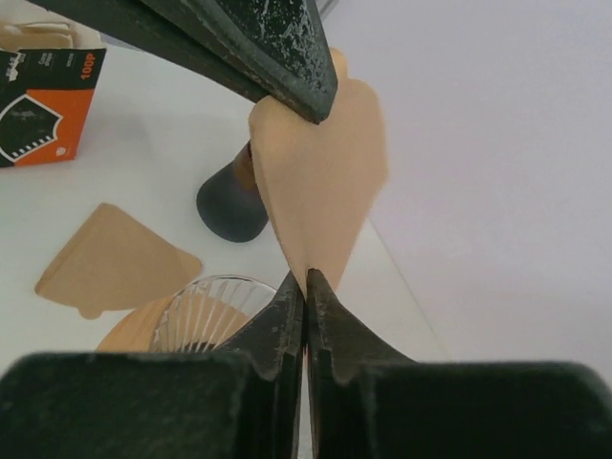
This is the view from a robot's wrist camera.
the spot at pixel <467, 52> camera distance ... 0.578 m
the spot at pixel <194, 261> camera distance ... 0.439 m
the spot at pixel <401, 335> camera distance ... 0.593 m
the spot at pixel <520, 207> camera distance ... 0.552 m
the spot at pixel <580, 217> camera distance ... 0.506 m
